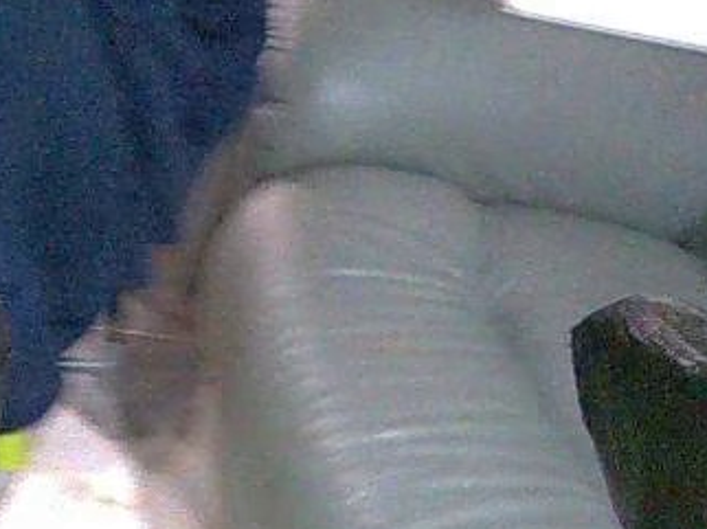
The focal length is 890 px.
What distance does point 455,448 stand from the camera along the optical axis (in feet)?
2.011

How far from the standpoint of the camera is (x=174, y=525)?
0.989 metres

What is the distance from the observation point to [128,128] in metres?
0.438

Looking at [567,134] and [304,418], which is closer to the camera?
[304,418]

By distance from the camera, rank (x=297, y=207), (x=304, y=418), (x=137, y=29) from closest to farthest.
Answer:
(x=137, y=29), (x=304, y=418), (x=297, y=207)

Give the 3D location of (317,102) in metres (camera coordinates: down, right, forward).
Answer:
(-0.155, -0.036, 0.853)

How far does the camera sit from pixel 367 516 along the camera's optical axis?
56.0 centimetres

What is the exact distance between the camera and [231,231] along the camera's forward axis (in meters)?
0.814

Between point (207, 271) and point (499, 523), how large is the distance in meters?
0.372

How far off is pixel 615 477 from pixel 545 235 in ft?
2.830

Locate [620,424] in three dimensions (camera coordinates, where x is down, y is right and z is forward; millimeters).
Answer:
(17, 27, 98)

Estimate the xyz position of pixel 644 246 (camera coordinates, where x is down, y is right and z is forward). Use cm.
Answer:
(-1.9, 31.0, 101.8)

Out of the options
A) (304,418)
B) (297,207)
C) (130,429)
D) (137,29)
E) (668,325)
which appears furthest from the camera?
(130,429)

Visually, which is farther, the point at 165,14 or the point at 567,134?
the point at 567,134

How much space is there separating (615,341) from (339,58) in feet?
2.593

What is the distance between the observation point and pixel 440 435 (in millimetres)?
618

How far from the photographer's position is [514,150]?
3.091 ft

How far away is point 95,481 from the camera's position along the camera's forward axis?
3.281 ft

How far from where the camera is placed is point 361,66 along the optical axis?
2.830ft

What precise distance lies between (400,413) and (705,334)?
54.2cm

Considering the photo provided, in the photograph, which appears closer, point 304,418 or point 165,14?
point 165,14

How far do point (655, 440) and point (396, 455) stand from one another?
514mm

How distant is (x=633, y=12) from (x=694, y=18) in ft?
0.256
